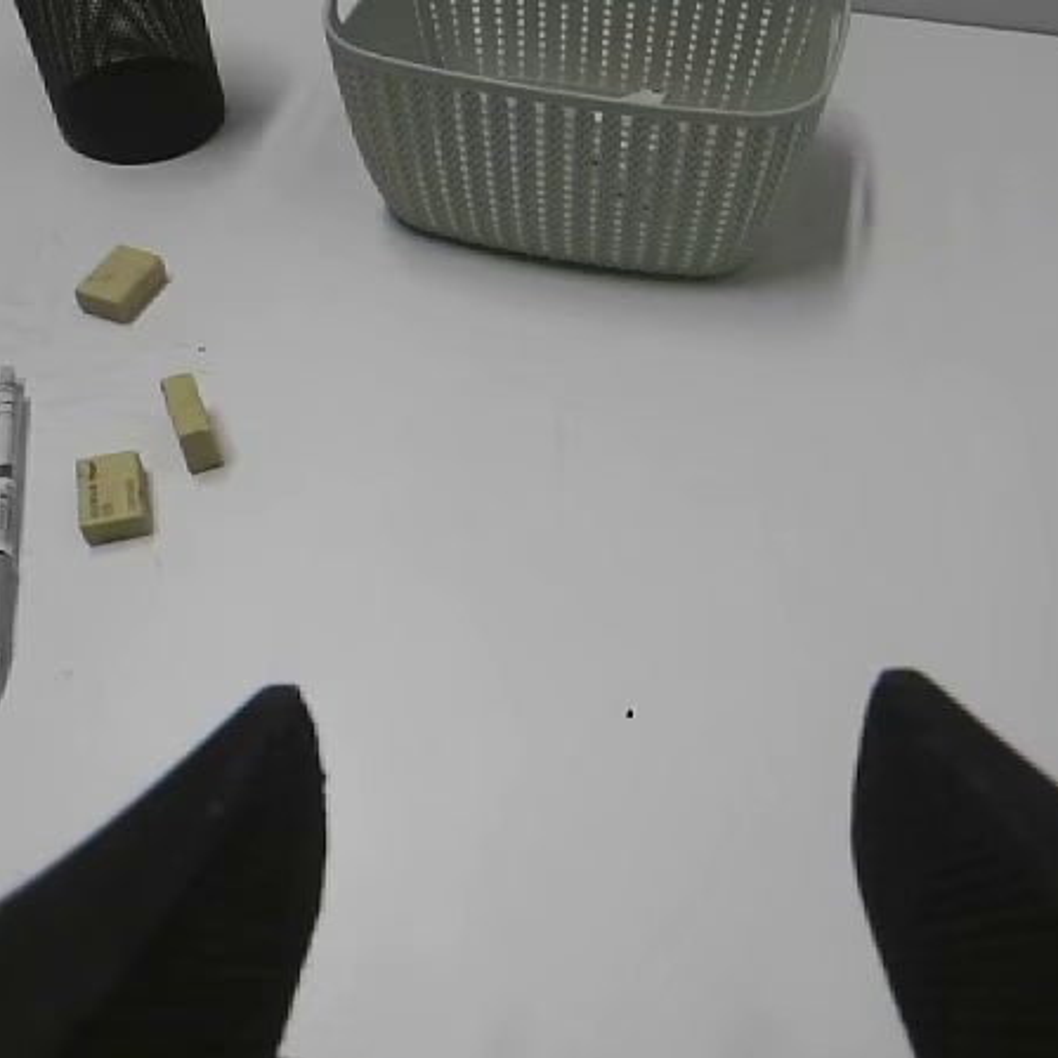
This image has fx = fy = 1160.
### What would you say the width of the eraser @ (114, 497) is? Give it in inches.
0.9 in.

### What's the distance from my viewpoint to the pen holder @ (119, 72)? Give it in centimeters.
51.2 cm.

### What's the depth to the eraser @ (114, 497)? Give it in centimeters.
40.6 cm.

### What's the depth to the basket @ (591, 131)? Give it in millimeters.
442 mm.

